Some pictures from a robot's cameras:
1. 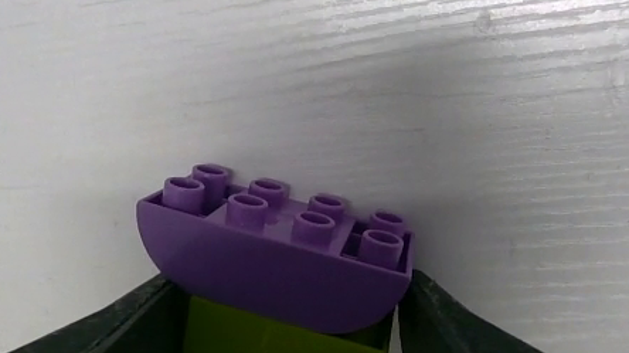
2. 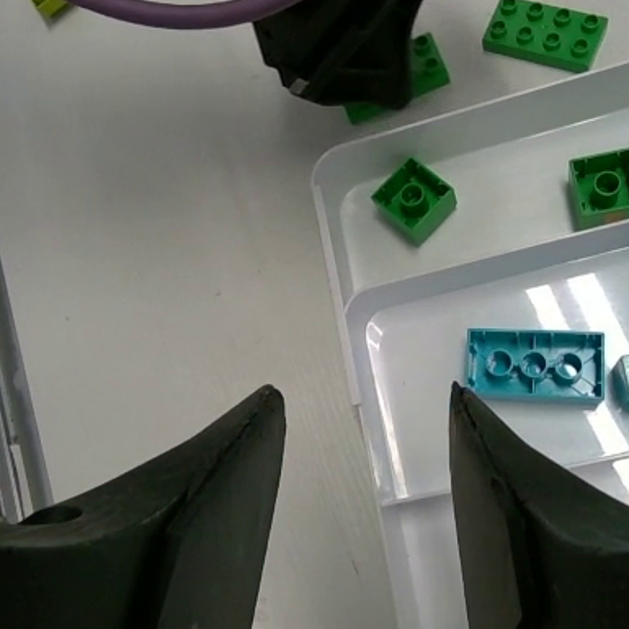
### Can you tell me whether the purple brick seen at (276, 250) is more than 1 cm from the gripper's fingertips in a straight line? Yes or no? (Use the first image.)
Yes

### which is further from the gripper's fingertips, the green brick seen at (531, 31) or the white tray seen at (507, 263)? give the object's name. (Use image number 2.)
The green brick

